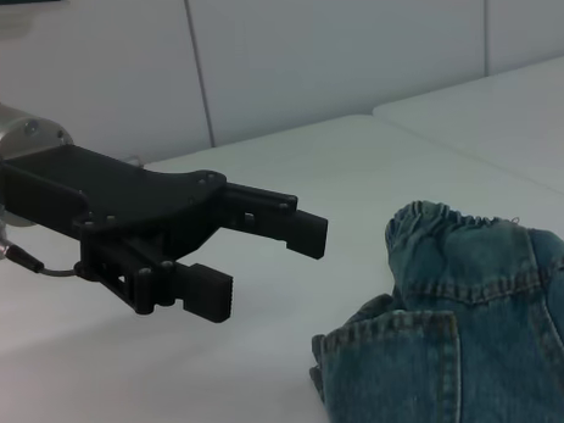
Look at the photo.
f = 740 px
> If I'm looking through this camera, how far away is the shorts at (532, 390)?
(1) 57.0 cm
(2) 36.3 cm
2
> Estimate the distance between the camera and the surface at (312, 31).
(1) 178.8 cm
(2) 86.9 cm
2
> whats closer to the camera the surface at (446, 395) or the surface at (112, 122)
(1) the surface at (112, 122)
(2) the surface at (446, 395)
2
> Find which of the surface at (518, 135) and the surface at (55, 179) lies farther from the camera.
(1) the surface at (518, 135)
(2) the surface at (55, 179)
1
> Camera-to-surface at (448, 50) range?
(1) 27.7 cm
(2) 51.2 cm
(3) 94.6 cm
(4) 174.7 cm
3
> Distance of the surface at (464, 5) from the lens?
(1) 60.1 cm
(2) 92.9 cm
2
